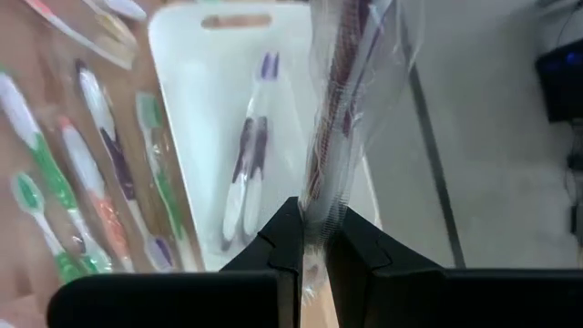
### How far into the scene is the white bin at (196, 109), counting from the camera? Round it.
The camera is 26 centimeters from the white bin at (196, 109).

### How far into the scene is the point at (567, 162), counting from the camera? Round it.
The camera is 203 centimeters from the point at (567, 162).

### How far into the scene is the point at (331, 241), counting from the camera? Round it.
The camera is 9 centimeters from the point at (331, 241).

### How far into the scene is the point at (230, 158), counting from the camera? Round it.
The camera is 27 centimeters from the point at (230, 158).

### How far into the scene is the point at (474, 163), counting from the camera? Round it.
The camera is 166 centimeters from the point at (474, 163).

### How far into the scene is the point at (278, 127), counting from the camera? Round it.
The camera is 27 centimeters from the point at (278, 127).

